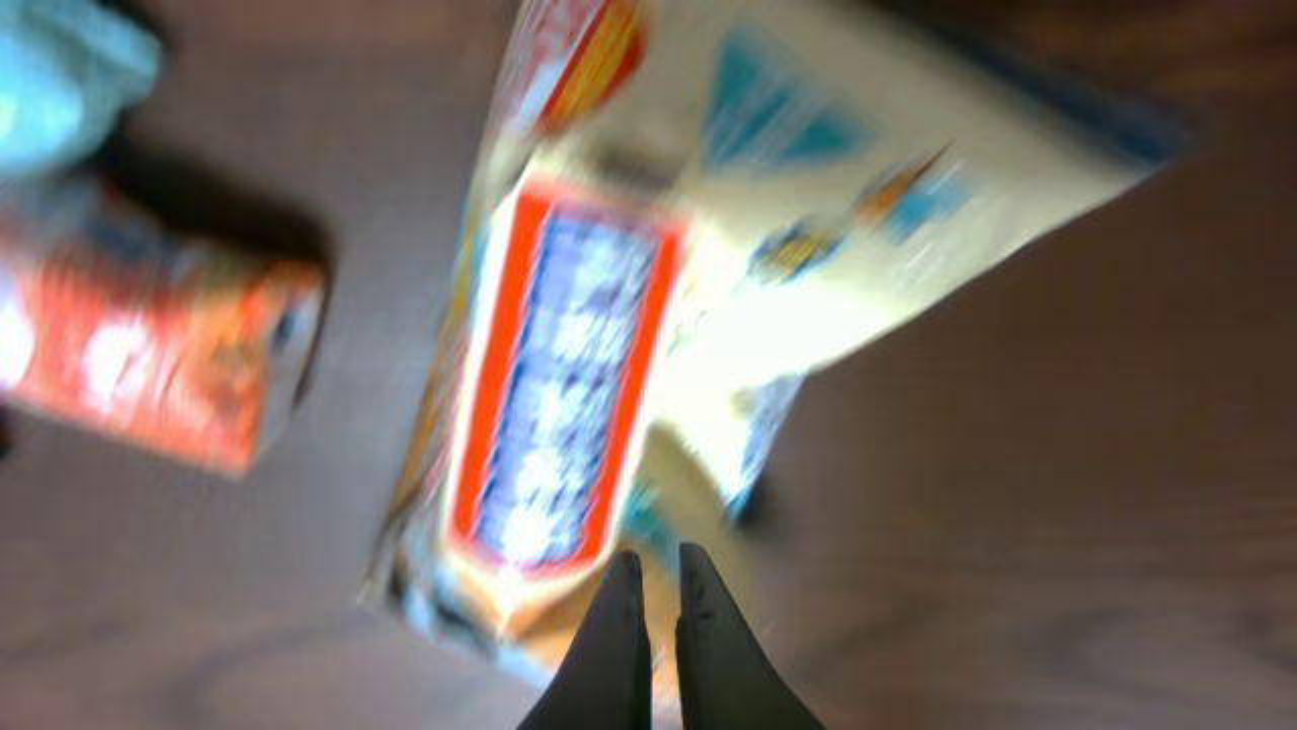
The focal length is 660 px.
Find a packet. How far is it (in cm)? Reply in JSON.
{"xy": [159, 325], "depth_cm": 14.8}
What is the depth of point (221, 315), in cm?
15.6
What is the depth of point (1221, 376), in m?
0.206
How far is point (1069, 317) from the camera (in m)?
0.197
